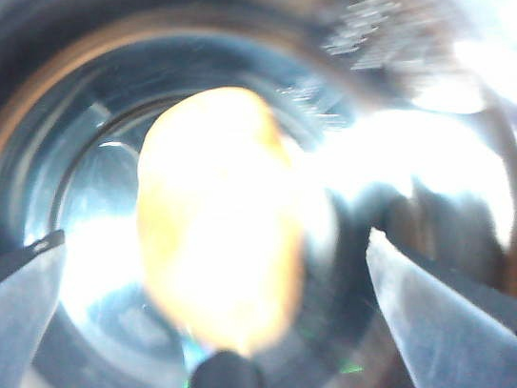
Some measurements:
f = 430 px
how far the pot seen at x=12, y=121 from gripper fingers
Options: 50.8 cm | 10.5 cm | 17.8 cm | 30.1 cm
10.5 cm
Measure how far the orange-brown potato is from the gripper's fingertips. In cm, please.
0.7 cm
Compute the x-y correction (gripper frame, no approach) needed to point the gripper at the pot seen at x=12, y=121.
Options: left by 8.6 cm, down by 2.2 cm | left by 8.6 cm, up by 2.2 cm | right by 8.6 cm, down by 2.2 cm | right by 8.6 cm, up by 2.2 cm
left by 8.6 cm, up by 2.2 cm
